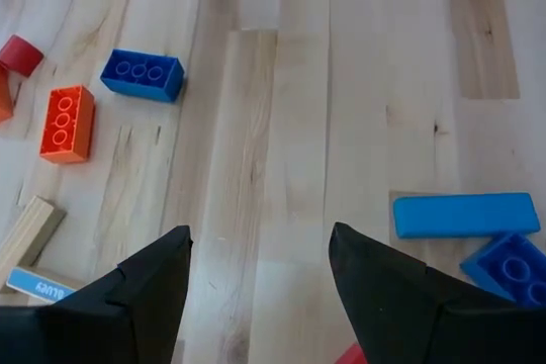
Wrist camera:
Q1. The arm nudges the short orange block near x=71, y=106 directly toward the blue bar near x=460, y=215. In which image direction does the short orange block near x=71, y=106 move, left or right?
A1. right

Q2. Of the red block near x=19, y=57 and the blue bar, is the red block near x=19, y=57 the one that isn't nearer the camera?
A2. yes

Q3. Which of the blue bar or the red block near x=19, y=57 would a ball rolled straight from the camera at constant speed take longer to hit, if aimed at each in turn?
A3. the red block

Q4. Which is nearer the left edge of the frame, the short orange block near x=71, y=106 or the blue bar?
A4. the short orange block

